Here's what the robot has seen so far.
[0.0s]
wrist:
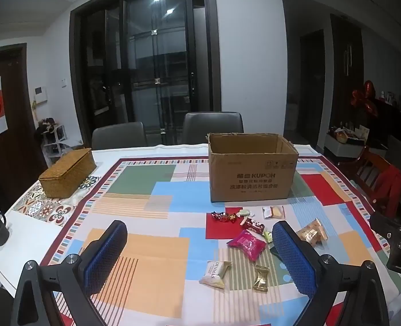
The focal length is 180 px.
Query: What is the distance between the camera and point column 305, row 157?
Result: It's about 701 mm away.
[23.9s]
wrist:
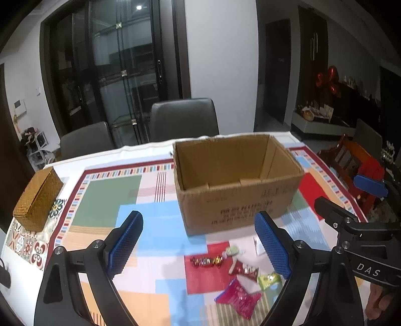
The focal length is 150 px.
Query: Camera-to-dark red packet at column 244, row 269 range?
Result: Estimated at 229 mm.
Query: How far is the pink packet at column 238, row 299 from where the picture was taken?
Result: About 180 mm.
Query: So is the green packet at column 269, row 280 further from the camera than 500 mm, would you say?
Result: No
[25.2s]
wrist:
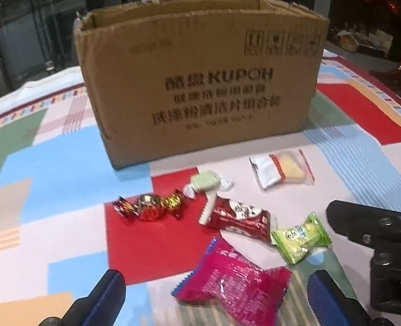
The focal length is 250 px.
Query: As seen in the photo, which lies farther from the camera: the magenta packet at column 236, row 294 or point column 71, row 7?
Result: Point column 71, row 7 sits farther back.
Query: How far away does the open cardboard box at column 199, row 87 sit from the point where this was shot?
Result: Roughly 221 mm.
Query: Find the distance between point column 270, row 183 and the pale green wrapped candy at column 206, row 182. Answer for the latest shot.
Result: I'd say 59 mm.
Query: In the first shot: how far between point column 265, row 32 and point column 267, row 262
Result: Somewhere around 1574 mm.
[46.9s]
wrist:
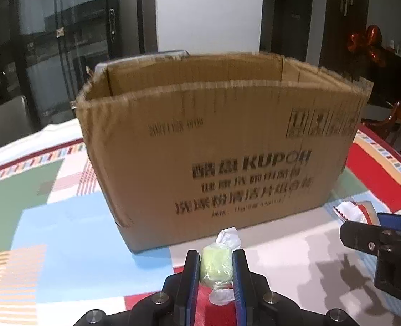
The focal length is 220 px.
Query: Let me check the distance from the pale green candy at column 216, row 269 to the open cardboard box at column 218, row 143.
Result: Roughly 77 mm.
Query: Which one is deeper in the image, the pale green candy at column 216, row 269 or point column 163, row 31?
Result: Point column 163, row 31 is the more distant one.
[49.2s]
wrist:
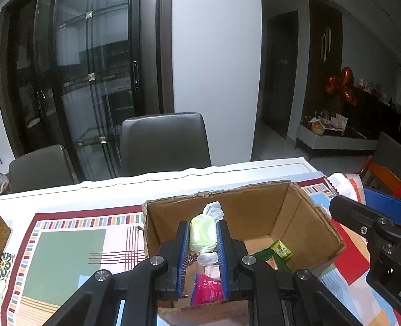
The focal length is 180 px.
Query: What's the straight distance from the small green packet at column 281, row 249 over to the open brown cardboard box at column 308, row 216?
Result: They're about 87 mm apart.
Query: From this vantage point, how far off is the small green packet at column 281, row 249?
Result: It's about 271 mm away.
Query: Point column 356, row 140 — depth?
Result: Its depth is about 1960 mm.
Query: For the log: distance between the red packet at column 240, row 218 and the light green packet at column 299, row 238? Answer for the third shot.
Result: I'd say 49 mm.
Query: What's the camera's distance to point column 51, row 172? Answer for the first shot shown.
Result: Point column 51, row 172 sits about 499 mm away.
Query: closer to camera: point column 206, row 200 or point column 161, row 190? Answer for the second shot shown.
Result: point column 206, row 200
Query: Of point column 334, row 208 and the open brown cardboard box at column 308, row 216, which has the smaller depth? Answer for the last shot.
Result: Point column 334, row 208, by the look of it.
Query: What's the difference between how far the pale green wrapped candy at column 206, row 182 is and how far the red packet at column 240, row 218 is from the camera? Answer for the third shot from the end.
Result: About 41 mm.
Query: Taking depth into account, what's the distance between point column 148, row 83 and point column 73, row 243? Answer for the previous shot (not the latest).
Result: I'd say 198 mm.
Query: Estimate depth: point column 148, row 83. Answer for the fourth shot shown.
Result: 239 mm from the camera.
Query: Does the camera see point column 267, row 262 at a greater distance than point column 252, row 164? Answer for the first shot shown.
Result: No
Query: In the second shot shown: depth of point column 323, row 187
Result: It's roughly 382 mm from the lens.
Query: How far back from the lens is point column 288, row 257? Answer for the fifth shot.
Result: Its depth is about 265 mm.
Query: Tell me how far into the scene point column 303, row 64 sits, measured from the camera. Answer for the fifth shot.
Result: Estimated at 1859 mm.
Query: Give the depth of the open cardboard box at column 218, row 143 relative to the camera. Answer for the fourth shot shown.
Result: Close to 142 mm.
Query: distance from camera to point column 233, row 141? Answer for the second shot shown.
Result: 333 mm or so.
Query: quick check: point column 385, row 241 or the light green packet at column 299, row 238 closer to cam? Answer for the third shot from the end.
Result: Point column 385, row 241 is closer to the camera.
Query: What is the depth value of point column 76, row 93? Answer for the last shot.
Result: That's 1044 mm.
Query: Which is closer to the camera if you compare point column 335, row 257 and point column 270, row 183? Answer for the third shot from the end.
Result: Pretty sure it's point column 335, row 257.
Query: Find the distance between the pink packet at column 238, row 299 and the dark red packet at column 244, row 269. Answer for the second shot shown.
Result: About 61 mm apart.
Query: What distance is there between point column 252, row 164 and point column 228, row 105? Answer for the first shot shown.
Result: ~1146 mm
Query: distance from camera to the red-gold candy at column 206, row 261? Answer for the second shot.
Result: Estimated at 251 mm.
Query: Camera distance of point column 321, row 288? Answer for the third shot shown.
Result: Somewhere near 87 mm.
